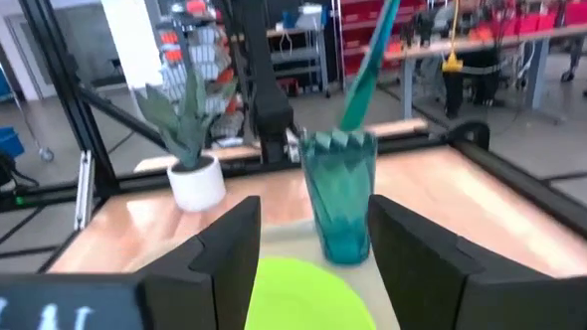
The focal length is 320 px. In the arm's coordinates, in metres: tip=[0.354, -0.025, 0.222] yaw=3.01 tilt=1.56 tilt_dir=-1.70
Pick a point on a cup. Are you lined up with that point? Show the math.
Cup: pixel (340, 196)
Going straight down, the gripper lands: below the picture
Gap right in the picture ≈ 0.034 m
Gap up in the picture ≈ 0.224 m
Picture right, in the arm's axes = (cos(yaw), sin(yaw)) = (cos(3.01), sin(3.01)) = (-0.991, 0.131)
Picture up, in the arm's axes = (-sin(yaw), cos(yaw)) = (-0.131, -0.991)
Move = gap right × picture right + gap up × picture up = 0.034 × (-0.991, 0.131) + 0.224 × (-0.131, -0.991) = (-0.063, -0.218) m
Target = tip + move = (0.354, -0.025) + (-0.063, -0.218) = (0.291, -0.243) m
Distance to move = √((-0.063)² + (-0.218)²) = 0.227 m
Lined up (within 0.02 m)? 0.227 ≥ 0.02, so no
